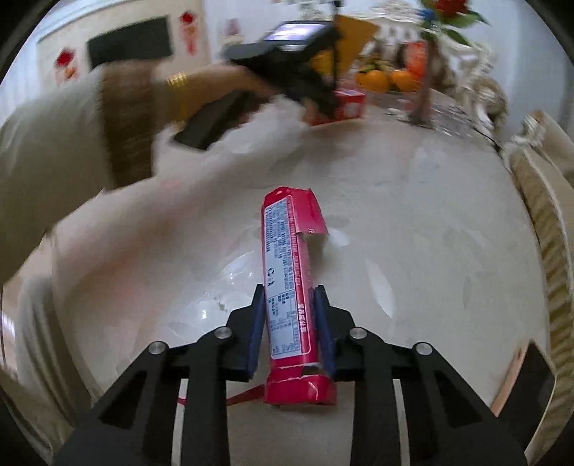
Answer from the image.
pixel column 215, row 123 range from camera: 0.176 m
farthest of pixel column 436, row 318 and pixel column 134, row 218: Pixel column 134, row 218
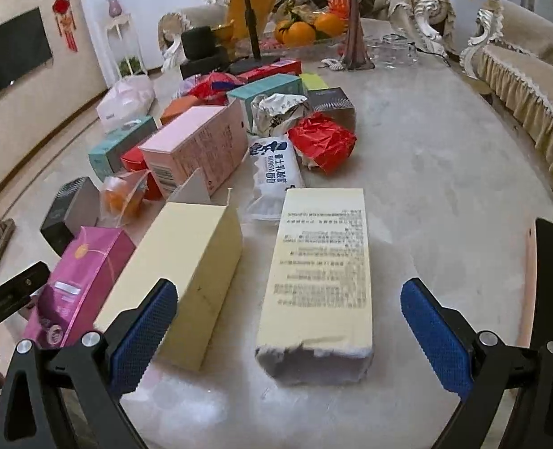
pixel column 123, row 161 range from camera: 0.228 m
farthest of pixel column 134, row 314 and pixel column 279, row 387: Pixel column 279, row 387
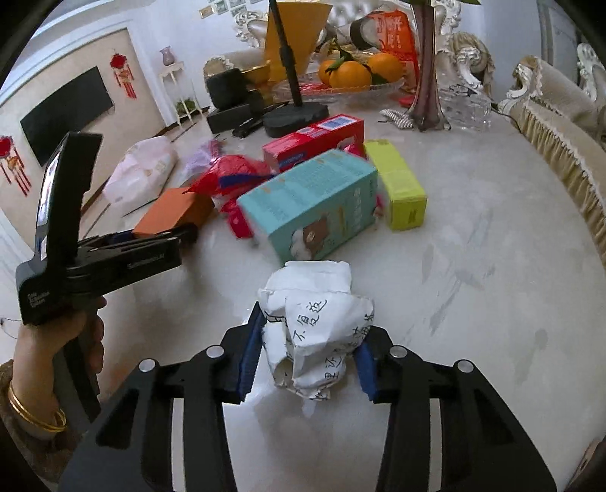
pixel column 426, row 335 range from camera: 0.114 m
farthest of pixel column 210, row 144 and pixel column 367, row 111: Pixel column 367, row 111
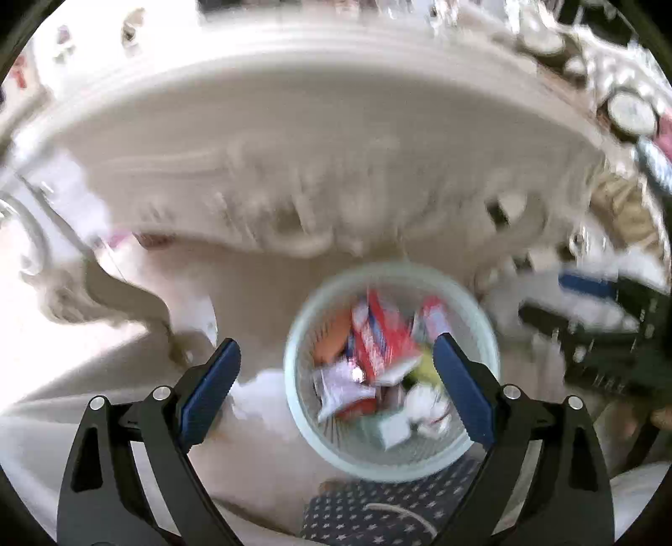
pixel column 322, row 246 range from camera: 0.240 m
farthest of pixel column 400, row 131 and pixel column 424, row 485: Pixel column 424, row 485
